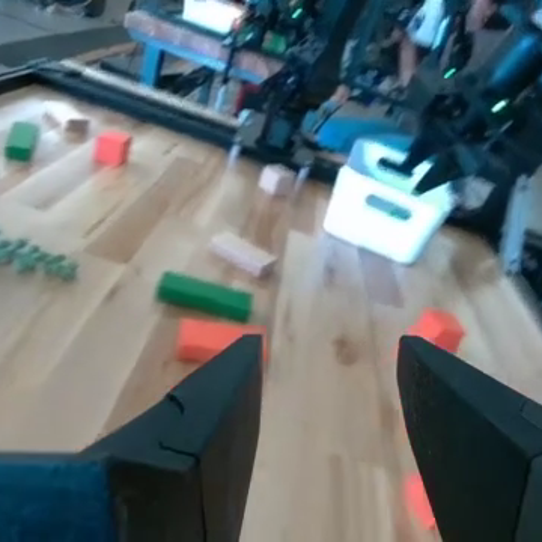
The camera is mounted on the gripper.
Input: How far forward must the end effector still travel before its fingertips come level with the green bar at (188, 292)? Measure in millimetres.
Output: 260
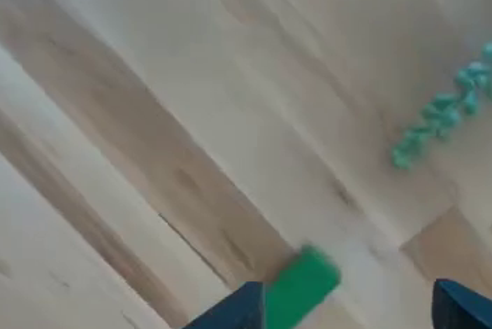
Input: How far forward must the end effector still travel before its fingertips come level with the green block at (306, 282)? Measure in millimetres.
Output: 121
